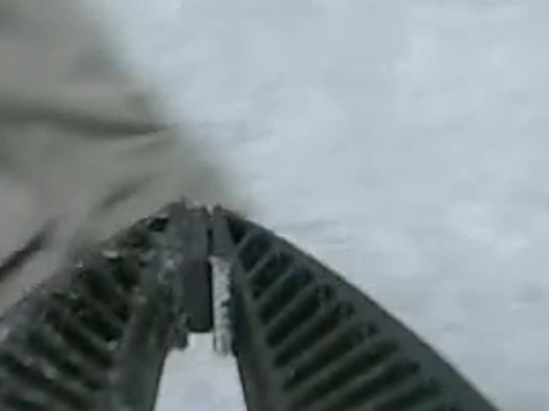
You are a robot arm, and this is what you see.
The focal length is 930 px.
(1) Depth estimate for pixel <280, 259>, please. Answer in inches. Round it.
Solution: 5 in
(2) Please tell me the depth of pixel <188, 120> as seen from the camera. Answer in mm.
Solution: 304 mm
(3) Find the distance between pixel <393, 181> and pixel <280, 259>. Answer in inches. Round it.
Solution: 8 in
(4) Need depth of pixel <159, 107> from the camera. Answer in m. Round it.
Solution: 0.30 m
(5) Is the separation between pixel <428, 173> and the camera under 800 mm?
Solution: yes
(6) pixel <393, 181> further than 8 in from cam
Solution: yes
